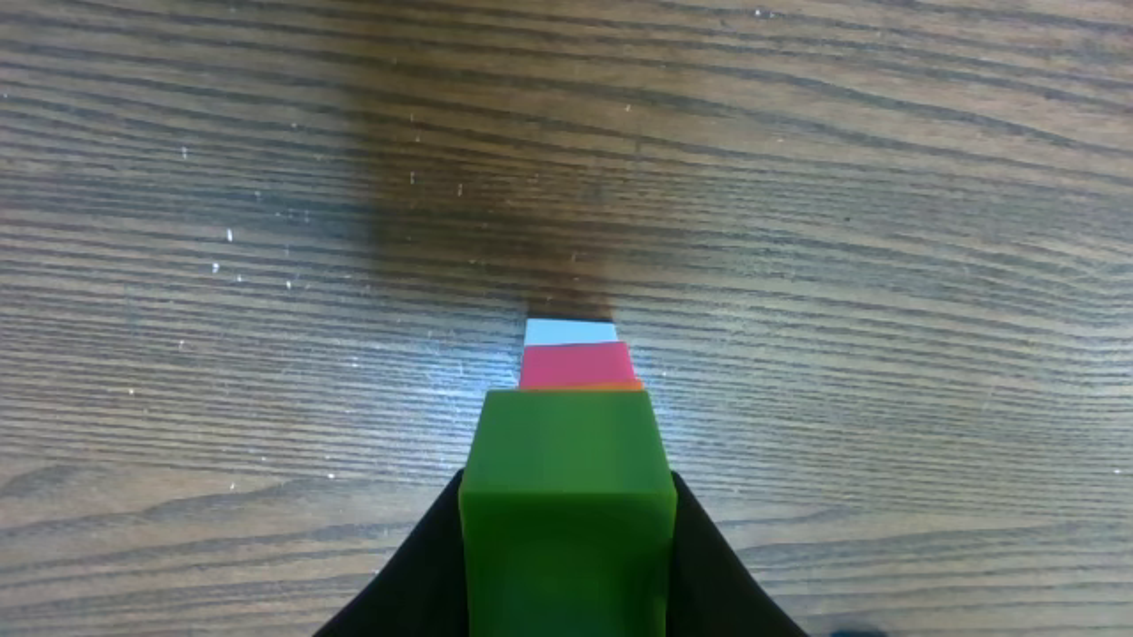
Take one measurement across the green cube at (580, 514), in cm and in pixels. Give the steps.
True size ≈ 2.7 cm
Endpoints: (461, 514), (673, 514)
Size in the image = 673 - 461 = 212 px
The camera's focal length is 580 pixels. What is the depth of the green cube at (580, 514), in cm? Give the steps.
Depth = focal length * true size / size in the image = 580 * 2.7 / 212 = 7.4 cm
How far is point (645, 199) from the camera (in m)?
0.158
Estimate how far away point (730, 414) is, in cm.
18.2
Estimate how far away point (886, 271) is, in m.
0.166
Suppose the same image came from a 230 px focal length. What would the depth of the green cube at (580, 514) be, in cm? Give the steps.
Depth = focal length * true size / size in the image = 230 * 2.7 / 212 = 2.9 cm
